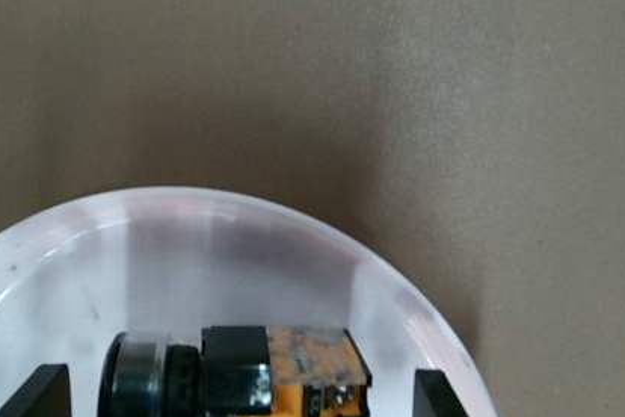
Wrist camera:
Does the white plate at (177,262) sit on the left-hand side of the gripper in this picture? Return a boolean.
True
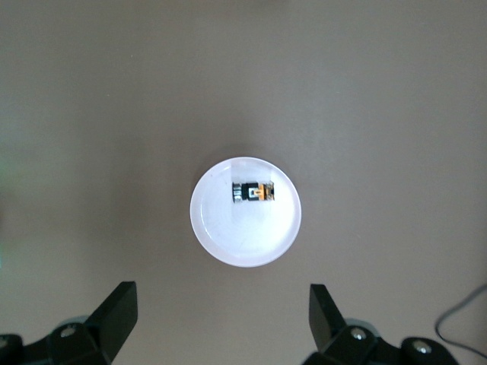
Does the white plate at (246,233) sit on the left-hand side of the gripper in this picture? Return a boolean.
False
